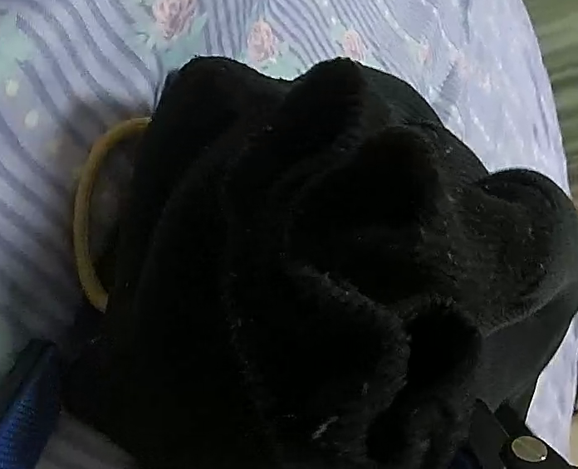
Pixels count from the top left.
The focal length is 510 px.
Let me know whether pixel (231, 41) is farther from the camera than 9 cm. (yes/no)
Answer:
Yes
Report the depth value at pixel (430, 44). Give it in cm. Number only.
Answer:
30.1
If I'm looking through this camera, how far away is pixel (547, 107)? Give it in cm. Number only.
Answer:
94.9
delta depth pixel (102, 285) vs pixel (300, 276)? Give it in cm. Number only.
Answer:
4.0
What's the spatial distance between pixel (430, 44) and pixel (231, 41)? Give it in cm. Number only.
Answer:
19.1
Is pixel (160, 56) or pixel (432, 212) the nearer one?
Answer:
pixel (432, 212)
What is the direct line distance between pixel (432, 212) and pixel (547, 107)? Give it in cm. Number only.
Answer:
105.2
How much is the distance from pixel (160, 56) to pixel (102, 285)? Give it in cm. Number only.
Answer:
6.4
